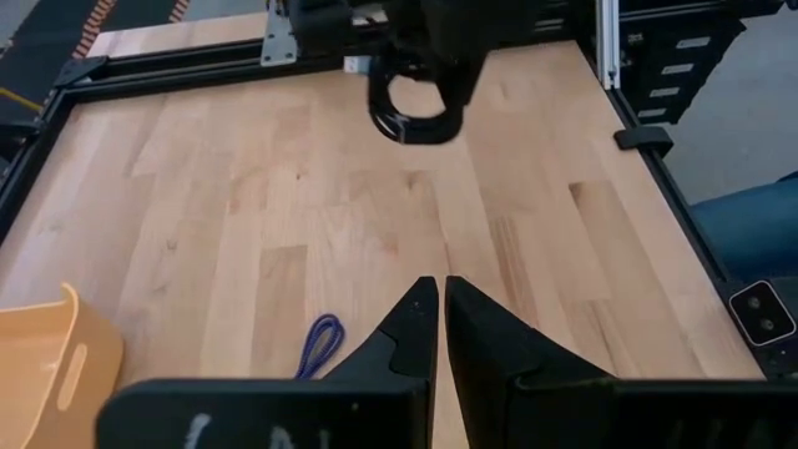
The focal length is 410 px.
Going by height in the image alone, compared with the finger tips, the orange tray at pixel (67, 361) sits lower.
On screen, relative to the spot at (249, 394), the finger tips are higher.
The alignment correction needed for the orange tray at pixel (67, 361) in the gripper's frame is 25.5 cm left and 13.5 cm down.
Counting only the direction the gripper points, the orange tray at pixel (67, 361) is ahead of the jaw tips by 14.4 cm.
